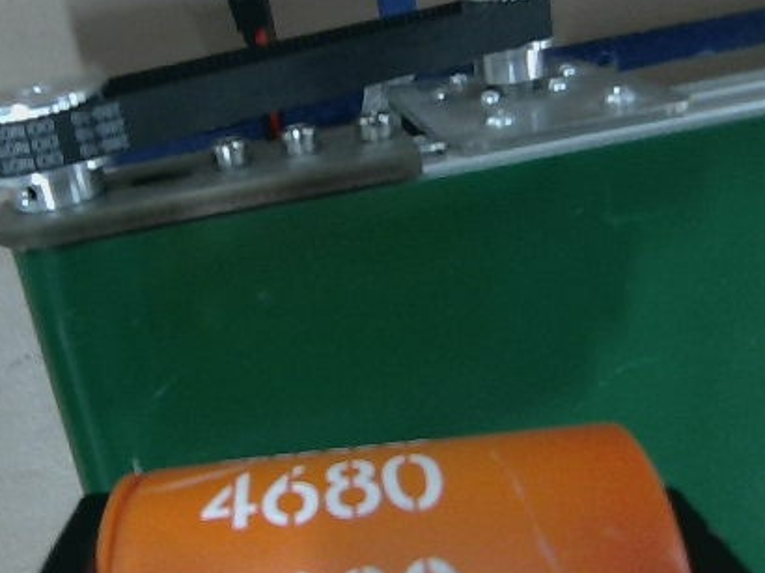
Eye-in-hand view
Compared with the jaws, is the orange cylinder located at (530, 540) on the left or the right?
right
